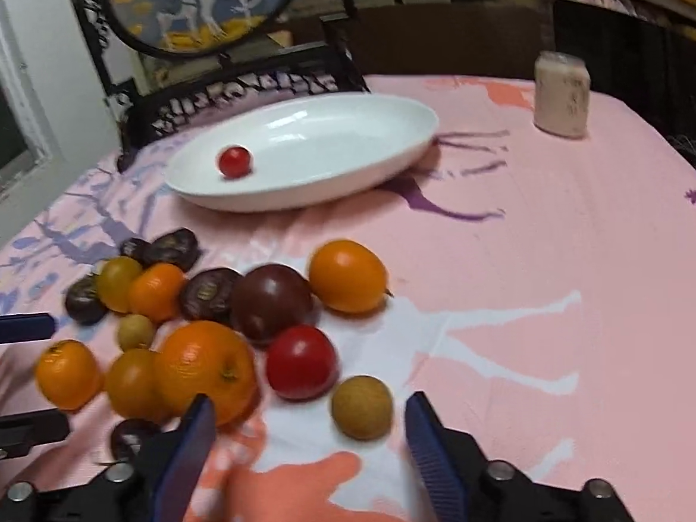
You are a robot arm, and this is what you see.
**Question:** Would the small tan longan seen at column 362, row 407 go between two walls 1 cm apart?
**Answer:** no

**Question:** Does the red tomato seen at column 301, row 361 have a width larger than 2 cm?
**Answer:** yes

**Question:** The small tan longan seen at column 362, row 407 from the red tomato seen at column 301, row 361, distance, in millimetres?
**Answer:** ~30 mm

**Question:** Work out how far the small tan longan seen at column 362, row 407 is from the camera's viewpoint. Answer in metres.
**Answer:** It's roughly 0.129 m from the lens.

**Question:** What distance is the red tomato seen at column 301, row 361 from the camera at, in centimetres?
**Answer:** It's roughly 14.3 cm from the lens.

